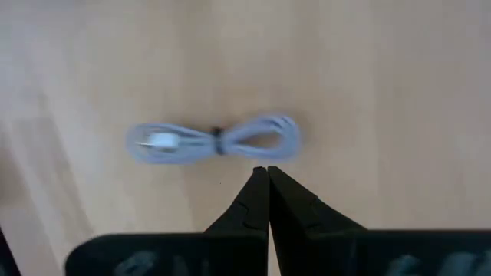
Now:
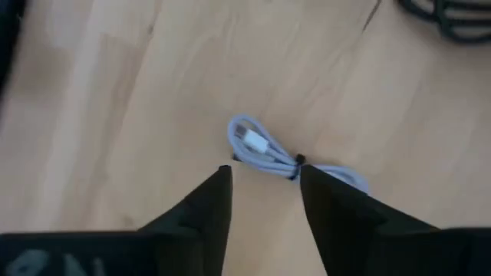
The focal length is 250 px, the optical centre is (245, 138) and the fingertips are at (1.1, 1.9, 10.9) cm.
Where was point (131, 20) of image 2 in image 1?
[25, 97]
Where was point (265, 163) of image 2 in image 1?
[186, 154]
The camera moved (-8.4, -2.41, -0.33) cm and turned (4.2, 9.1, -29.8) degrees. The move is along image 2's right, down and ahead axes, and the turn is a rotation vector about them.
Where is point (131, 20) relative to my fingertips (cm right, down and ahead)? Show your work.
Match in image 1: (25, 97)
Lens distortion: small
Corrected for the turn = (25, 97) rotated by (-4.2, -9.1, 29.8) degrees = (7, -18)
Parallax in x = 7 - 131 = -124 px
Pixels from centre = 7 - 245 = -238 px
Depth = (focal length · move right - pixels from centre · move ahead) / parallax = (250 · (-8.4) - (-238) · (-0.33)) / (-124) = (-2100 - 78.54) / (-124) = -2178.54 / (-124) = 17.6 cm
Right of the camera = (x - centre x) · depth / focal length = (131 - 245) · 17.6 / 250 = -8.0 cm
Down from the camera = (y - centre y) · depth / focal length = (20 - 138) · 17.6 / 250 = -8.3 cm
Offset = (right, down, depth) - fingertips = (-8.0, -8.3, 17.6) - (1.1, 1.9, 10.9) = (-9.1, -10.2, 6.7) cm
Between the fingers? no
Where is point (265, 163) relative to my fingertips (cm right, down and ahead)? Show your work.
Match in image 1: (186, 154)
Lens distortion: small
Corrected for the turn = (186, 154) rotated by (-4.2, -9.1, 29.8) degrees = (139, 129)
Parallax in x = 139 - 265 = -126 px
Pixels from centre = 139 - 245 = -106 px
Depth = (focal length · move right - pixels from centre · move ahead) / parallax = (250 · (-8.4) - (-106) · (-0.33)) / (-126) = (-2100 - 34.98) / (-126) = -2134.98 / (-126) = 16.9 cm
Right of the camera = (x - centre x) · depth / focal length = (265 - 245) · 16.9 / 250 = 1.4 cm
Down from the camera = (y - centre y) · depth / focal length = (163 - 138) · 16.9 / 250 = 1.7 cm
Offset = (right, down, depth) - fingertips = (1.4, 1.7, 16.9) - (1.1, 1.9, 10.9) = (0.3, -0.2, 6.0) cm
Between the fingers? no
